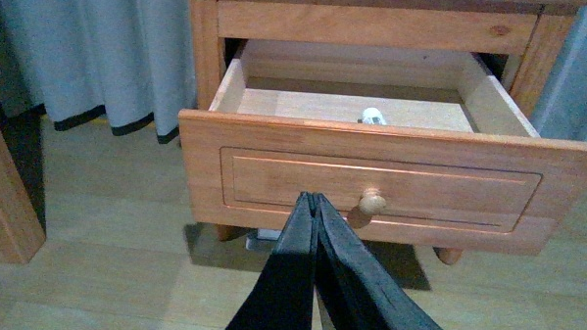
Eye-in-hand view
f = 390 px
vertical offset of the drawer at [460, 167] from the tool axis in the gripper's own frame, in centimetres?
14.0 centimetres down
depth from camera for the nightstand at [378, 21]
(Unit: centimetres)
around 46.2 centimetres
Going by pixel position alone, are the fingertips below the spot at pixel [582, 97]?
yes
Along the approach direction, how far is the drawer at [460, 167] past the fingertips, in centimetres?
around 20.8 centimetres
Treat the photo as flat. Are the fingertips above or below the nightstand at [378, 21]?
below
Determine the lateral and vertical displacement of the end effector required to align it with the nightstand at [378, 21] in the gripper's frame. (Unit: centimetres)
11.7 centimetres right, then 5.5 centimetres down
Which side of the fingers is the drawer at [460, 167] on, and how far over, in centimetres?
16.1 centimetres right
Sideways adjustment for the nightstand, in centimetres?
11.7 centimetres right
